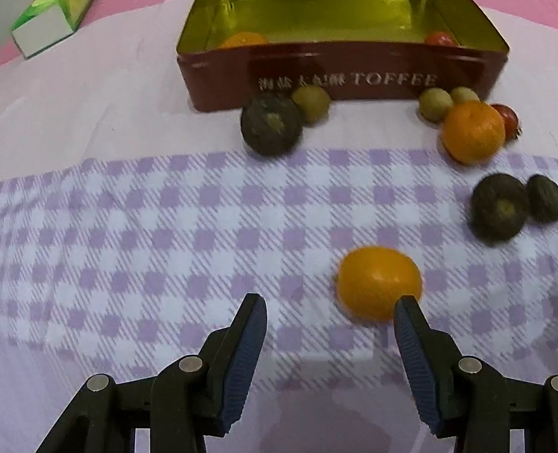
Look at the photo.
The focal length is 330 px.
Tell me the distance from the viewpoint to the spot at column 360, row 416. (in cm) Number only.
13.4
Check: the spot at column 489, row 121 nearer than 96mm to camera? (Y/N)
N
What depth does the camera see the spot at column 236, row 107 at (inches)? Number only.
8.5
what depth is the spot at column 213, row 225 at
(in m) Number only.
0.182
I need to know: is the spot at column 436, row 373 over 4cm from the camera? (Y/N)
Y
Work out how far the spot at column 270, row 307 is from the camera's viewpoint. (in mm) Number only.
161
